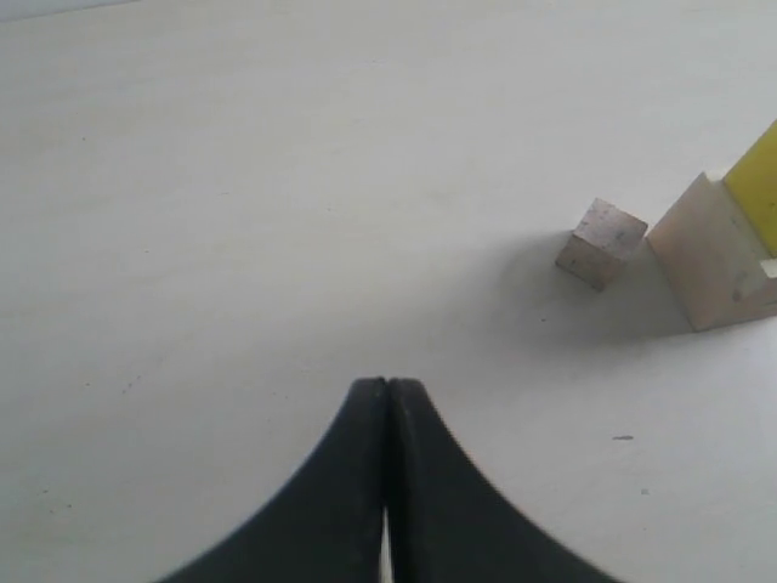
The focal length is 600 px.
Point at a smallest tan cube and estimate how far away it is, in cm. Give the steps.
Location: (608, 233)
Opposite edges: (581, 278), (622, 211)
Span in pixels = √((622 - 581)² + (278 - 211)²) = 79 px
True span ≈ 5.3 cm
Depth = focal length × true span / span in pixels = 600 × 5.3 / 79 = 40.3 cm
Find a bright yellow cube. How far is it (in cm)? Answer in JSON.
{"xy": [750, 181], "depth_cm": 35.7}
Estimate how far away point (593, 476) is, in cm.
36.2
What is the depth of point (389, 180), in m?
0.46
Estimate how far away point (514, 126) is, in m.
0.49
